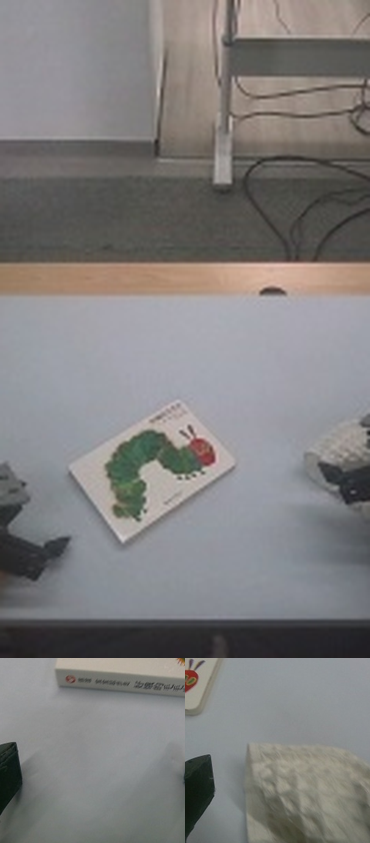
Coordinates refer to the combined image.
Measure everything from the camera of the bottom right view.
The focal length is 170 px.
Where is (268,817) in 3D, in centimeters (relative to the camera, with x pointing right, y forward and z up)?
(-0.7, 12.5, -5.0)

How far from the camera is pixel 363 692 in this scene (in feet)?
0.73

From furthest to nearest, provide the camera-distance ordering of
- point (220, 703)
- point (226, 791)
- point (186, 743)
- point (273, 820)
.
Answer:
point (220, 703)
point (186, 743)
point (226, 791)
point (273, 820)

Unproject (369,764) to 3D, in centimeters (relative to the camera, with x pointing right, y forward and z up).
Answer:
(9.4, 17.0, -1.5)

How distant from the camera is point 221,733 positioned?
17.8 centimetres

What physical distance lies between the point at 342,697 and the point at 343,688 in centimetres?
1.8

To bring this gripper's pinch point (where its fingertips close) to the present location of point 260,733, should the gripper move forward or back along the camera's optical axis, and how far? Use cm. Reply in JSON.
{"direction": "forward", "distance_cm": 6.9}

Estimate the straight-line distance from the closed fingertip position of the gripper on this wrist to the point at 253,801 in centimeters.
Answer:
5.5

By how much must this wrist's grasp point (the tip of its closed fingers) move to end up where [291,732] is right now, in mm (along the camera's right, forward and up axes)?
(5, 72, 26)

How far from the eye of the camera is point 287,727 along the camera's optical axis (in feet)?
0.61

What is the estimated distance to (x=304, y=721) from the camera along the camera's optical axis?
0.632 ft

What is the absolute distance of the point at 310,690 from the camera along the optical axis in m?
0.22

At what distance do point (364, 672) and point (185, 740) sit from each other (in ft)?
0.84

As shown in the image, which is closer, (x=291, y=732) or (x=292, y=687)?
(x=291, y=732)

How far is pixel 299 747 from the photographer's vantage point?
16.8cm

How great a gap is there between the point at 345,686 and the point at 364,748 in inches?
3.83

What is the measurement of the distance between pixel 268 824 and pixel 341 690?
0.624ft

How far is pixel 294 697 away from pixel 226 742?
100mm

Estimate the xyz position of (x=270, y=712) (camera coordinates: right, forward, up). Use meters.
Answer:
(-0.008, 0.196, 0.045)

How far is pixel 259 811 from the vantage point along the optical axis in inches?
5.11

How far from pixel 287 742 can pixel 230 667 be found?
14.0cm

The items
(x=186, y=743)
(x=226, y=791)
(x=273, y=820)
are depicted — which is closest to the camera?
(x=273, y=820)

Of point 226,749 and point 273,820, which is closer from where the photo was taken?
point 273,820

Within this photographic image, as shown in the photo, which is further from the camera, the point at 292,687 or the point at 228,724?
the point at 292,687

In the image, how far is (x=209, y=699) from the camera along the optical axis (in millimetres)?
201

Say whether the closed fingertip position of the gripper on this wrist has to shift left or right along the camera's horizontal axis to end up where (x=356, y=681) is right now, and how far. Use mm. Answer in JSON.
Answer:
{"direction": "right", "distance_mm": 101}

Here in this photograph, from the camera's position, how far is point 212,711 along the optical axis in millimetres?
192
